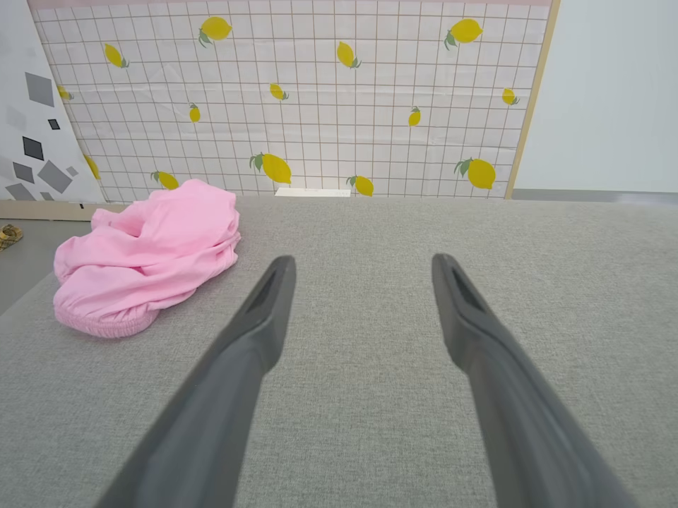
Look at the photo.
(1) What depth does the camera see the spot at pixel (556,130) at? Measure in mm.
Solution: 974 millimeters from the camera.
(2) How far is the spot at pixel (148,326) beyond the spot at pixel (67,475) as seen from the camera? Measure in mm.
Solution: The spot at pixel (148,326) is 88 millimeters farther back.
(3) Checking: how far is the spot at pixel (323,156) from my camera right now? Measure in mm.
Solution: 959 millimeters or so.
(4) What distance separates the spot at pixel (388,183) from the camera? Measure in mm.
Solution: Approximately 988 millimeters.
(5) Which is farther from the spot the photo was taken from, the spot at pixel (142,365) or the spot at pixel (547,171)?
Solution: Looks like the spot at pixel (547,171).
